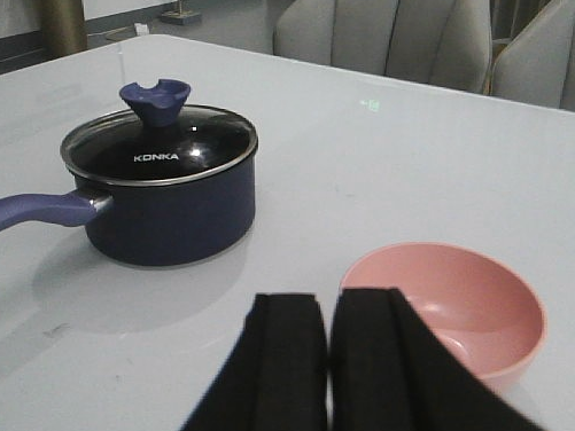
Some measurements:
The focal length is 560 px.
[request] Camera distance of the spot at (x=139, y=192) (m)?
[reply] 0.460 meters
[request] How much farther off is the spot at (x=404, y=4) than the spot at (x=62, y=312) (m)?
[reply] 0.746 meters
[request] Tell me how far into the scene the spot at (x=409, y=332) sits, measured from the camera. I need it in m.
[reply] 0.097 meters
